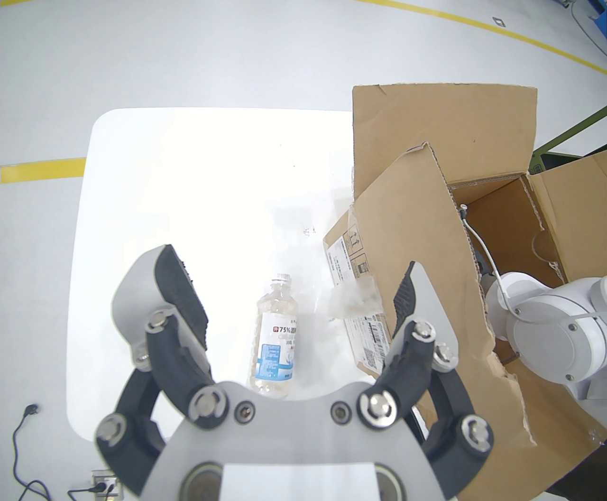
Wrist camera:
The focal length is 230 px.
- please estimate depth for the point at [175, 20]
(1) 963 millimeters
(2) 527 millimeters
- 2
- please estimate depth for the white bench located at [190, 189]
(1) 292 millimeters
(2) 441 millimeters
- 2
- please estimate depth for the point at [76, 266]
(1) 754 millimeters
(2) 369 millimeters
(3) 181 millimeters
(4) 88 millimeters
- 2
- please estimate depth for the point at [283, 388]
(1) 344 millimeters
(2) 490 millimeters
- 1
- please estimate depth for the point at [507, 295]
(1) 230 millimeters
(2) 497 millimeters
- 1
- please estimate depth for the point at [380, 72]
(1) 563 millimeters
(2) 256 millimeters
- 1
